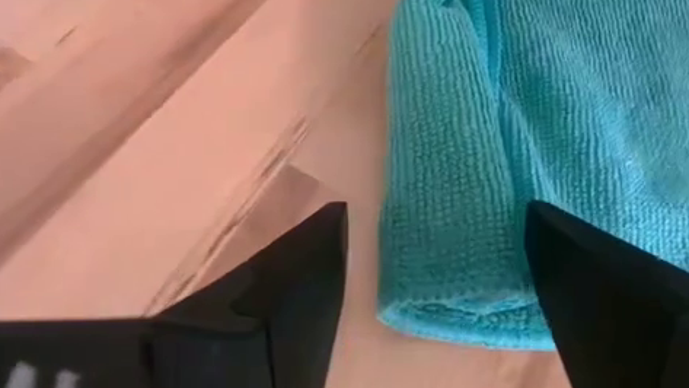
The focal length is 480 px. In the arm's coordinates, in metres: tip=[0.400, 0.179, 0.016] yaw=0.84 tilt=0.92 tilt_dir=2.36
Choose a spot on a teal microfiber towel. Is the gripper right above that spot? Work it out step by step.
Teal microfiber towel: pixel (624, 86)
Going straight down, the gripper lands at: (437, 227)
Error right in the image: about 0.068 m
Error up in the image: about 0.058 m
Image right, in the arm's axes = (cos(yaw), sin(yaw)) = (cos(0.84), sin(0.84)) = (0.667, 0.745)
Image up, in the arm's axes = (-sin(yaw), cos(yaw)) = (-0.745, 0.667)
Move = error right * image right + error up * image up = 0.068 * (0.667, 0.745) + 0.058 * (-0.745, 0.667) = (0.002, 0.089) m
Target = tip + move = (0.400, 0.179) + (0.002, 0.089) = (0.402, 0.268) m
Length of the move = sqrt(0.002^2 + 0.089^2) = 0.089 m
Lined up (within 0.02 m)? 0.089 >= 0.02, so no
